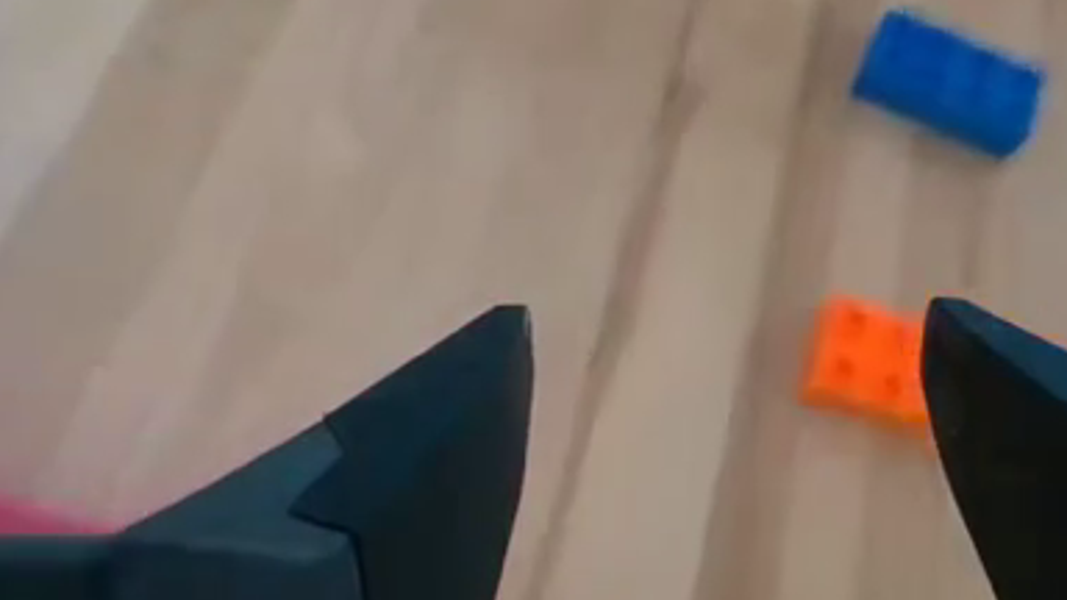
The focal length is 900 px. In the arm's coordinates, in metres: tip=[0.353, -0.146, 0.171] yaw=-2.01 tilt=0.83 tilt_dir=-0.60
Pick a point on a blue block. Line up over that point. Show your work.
Blue block: at (951, 79)
Where the gripper would land: (581, 528)
Offset right in the picture ≈ 0.127 m
Offset up in the picture ≈ 0.153 m
Picture right, in the arm's axes = (cos(yaw), sin(yaw)) = (cos(-2.01), sin(-2.01)) = (-0.425, -0.905)
Picture up, in the arm's axes = (-sin(yaw), cos(yaw)) = (0.905, -0.425)
Move = offset right × picture right + offset up × picture up = 0.127 × (-0.425, -0.905) + 0.153 × (0.905, -0.425) = (0.084, -0.180) m
Goal = tip + move = (0.353, -0.146) + (0.084, -0.180) = (0.437, -0.326) m
Distance to move = √(0.084² + (-0.180)²) = 0.199 m
Lined up before moving (within 0.02 m)? 0.199 ≥ 0.02, so no
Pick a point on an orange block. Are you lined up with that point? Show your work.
Orange block: at (871, 365)
Where the gripper would land: (581, 528)
Offset right in the picture ≈ 0.086 m
Offset up in the picture ≈ 0.047 m
Picture right, in the arm's axes = (cos(yaw), sin(yaw)) = (cos(-2.01), sin(-2.01)) = (-0.425, -0.905)
Picture up, in the arm's axes = (-sin(yaw), cos(yaw)) = (0.905, -0.425)
Move = offset right × picture right + offset up × picture up = 0.086 × (-0.425, -0.905) + 0.047 × (0.905, -0.425) = (0.006, -0.098) m
Goal = tip + move = (0.353, -0.146) + (0.006, -0.098) = (0.359, -0.244) m
Distance to move = √(0.006² + (-0.098)²) = 0.098 m
Lined up (within 0.02 m)? 0.098 ≥ 0.02, so no
